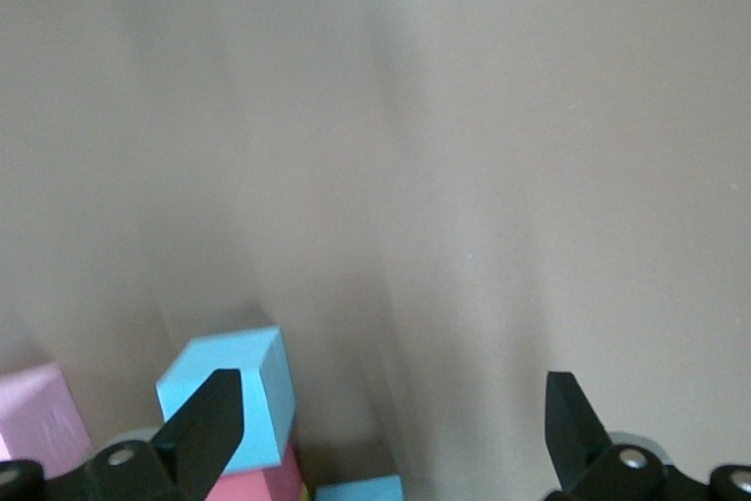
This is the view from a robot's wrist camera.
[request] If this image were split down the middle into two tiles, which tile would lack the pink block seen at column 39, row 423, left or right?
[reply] right
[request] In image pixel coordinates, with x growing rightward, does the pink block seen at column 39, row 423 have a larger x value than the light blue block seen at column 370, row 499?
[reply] no
